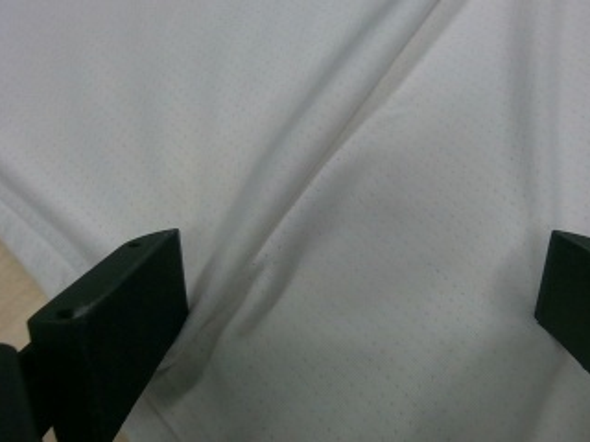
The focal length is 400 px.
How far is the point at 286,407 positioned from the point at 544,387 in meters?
0.064

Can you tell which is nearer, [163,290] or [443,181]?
[163,290]

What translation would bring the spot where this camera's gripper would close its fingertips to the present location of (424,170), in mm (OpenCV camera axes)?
(21, -23, 6)

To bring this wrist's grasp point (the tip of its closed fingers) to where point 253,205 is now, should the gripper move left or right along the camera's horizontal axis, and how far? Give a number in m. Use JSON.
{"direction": "left", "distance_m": 0.031}

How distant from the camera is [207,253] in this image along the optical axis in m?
0.115

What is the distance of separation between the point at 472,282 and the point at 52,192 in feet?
0.416

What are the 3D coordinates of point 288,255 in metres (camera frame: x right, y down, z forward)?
(-0.002, 0.010, 0.116)

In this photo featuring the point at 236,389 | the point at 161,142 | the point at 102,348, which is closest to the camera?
the point at 102,348

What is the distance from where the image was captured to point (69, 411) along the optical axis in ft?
0.213

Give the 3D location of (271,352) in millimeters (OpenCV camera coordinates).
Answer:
(-6, 36, 110)

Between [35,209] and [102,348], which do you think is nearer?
[102,348]

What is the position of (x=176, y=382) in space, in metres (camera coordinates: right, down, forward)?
(-0.028, 0.038, 0.097)

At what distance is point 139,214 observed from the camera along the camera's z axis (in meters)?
0.123

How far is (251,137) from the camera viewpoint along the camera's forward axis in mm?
127

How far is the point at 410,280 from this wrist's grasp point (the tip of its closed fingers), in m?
0.017

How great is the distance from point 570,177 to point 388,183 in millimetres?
54

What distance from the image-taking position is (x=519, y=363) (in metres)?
0.088

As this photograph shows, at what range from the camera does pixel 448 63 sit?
12.7 cm

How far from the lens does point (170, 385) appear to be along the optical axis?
3.81 inches

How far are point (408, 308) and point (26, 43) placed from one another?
0.158 metres

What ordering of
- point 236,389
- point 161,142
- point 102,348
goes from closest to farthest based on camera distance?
point 102,348 → point 236,389 → point 161,142

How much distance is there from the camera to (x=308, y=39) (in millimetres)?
134

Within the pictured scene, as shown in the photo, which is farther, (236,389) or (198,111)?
(198,111)

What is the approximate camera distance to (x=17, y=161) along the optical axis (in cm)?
13.1

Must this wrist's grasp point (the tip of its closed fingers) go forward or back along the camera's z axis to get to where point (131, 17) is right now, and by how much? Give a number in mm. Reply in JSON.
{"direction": "forward", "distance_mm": 34}

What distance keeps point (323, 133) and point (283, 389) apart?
0.075m

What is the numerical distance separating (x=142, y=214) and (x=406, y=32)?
0.104m
